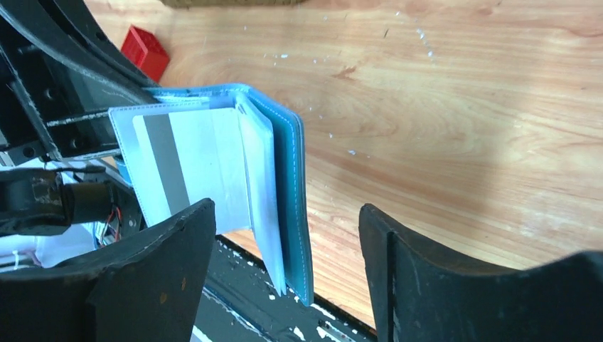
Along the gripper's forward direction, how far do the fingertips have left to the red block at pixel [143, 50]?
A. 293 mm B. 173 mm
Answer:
A. 293 mm
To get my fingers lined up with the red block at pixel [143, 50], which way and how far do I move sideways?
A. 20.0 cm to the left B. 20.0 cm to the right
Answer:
A. 20.0 cm to the left
